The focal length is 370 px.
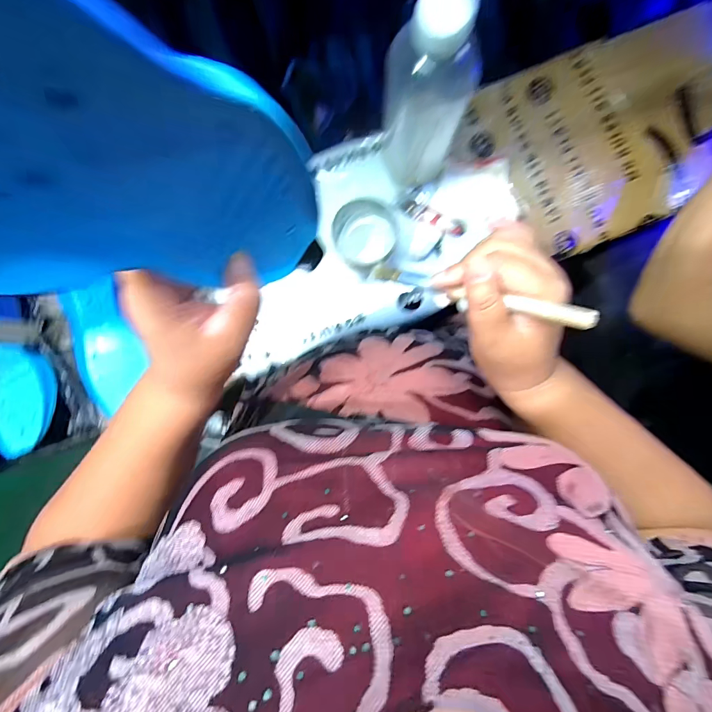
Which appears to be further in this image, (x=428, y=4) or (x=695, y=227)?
(x=695, y=227)

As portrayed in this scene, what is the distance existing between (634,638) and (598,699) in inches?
1.21

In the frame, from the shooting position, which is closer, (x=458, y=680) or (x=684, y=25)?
(x=458, y=680)

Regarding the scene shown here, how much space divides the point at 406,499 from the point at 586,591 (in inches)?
3.59

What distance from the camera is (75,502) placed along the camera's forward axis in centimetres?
28.7

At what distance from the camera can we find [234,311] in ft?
0.75

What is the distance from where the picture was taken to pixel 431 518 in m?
0.20

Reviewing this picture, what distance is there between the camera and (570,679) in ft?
0.51

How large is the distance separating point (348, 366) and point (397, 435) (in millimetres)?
123

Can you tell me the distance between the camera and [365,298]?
0.50 metres

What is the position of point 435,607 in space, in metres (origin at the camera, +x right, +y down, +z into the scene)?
(0.036, 0.114, 0.170)

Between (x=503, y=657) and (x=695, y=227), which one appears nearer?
(x=503, y=657)

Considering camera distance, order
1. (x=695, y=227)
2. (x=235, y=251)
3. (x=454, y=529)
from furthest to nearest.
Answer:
(x=695, y=227) → (x=235, y=251) → (x=454, y=529)

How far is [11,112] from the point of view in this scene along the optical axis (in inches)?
3.59

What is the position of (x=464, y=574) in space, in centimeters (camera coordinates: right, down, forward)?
(5.1, 10.3, 17.7)

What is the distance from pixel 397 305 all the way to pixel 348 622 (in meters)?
0.39

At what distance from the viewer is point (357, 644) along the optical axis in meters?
0.16

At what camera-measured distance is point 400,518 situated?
0.19 meters

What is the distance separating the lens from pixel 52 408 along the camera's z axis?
20.10 inches

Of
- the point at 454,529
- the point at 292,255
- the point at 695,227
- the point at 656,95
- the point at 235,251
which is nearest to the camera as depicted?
the point at 454,529

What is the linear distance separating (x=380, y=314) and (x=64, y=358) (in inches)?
17.37

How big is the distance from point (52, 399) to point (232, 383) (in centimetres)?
24.3

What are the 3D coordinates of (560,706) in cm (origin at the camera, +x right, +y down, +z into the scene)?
(8.2, 14.0, 15.0)
